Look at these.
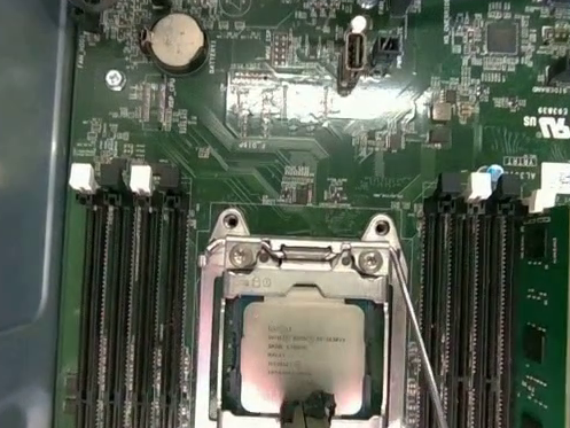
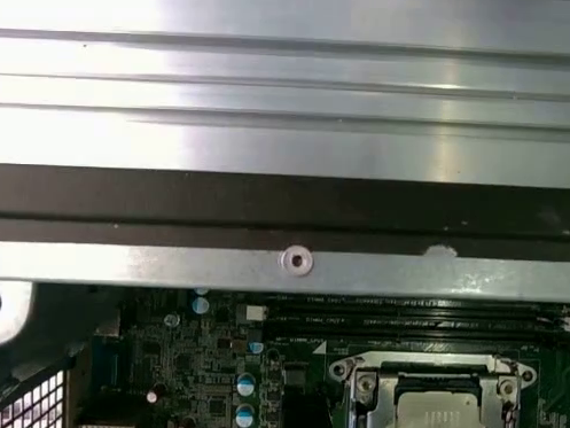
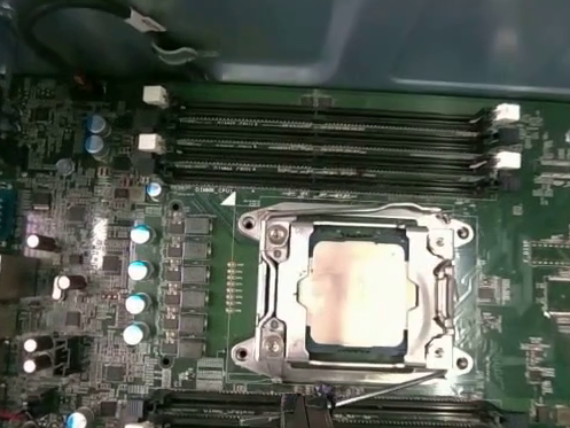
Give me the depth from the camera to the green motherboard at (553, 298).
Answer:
about 20.0 cm
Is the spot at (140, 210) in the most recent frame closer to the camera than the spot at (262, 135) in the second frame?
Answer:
yes
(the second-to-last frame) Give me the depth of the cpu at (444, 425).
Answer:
about 21.3 cm
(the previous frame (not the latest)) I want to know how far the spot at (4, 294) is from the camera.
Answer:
about 7.2 cm
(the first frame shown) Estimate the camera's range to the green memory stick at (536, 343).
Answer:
about 14.9 cm
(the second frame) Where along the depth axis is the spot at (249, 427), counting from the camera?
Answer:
about 21.1 cm
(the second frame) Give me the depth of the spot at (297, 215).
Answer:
about 7.2 cm
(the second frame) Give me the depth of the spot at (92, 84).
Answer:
about 23.4 cm
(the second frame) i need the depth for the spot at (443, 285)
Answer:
about 7.4 cm
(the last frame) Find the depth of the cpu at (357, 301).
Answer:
about 18.9 cm
